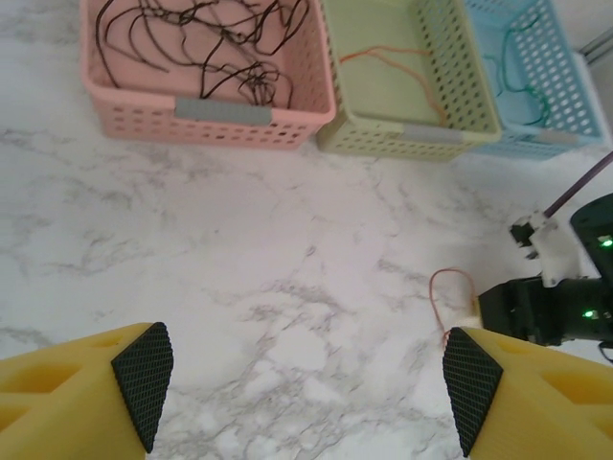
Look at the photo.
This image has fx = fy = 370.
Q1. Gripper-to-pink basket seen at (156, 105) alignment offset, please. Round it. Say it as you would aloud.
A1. left by twelve centimetres and up by two centimetres

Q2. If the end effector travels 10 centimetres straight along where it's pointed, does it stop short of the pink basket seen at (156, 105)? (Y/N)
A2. Y

